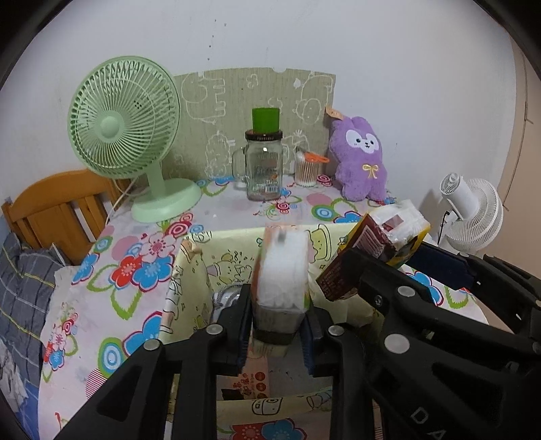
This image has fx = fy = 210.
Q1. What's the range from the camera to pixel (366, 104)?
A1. 430 millimeters

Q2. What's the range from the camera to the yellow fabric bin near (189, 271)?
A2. 173 millimeters

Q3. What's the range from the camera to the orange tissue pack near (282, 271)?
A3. 86 millimeters

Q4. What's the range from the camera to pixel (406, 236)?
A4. 82 millimeters

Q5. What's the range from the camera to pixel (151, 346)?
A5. 63 millimeters

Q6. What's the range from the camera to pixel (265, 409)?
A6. 80 millimeters

